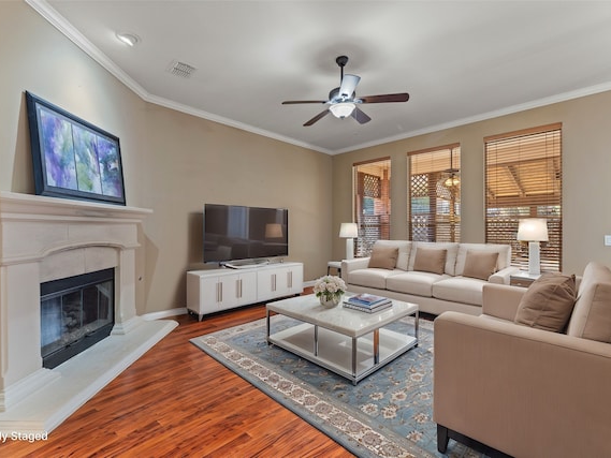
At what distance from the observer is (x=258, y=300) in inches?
171

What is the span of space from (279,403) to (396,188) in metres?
4.23

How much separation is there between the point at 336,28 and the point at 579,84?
3.02m

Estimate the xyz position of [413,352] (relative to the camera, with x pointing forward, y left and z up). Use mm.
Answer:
(2838, -1002, -1151)

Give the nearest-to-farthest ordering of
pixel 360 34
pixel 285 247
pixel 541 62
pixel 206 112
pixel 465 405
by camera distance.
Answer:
pixel 465 405, pixel 360 34, pixel 541 62, pixel 206 112, pixel 285 247

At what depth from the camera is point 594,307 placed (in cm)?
139

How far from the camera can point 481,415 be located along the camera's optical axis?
147 cm

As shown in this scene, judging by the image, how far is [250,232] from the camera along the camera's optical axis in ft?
14.9

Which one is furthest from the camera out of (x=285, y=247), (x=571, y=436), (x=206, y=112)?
(x=285, y=247)

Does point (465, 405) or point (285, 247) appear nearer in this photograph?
point (465, 405)

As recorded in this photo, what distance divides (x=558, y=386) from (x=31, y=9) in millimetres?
3814

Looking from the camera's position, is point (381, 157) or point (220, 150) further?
point (381, 157)

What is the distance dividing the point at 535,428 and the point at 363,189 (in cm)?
495

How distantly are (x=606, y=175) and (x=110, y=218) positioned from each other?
5383 millimetres

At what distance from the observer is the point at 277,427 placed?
1785 mm

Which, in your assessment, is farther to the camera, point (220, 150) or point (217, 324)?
point (220, 150)

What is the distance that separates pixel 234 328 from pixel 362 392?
1758mm

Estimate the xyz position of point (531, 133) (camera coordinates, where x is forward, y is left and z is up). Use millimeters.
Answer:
(4083, -2960, 1260)

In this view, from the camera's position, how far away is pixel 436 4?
7.21 ft

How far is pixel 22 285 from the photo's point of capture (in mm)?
1899

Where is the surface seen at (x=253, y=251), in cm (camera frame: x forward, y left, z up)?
(459, 81, -35)

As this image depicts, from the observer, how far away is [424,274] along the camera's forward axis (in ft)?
14.1

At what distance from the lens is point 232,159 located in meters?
4.58
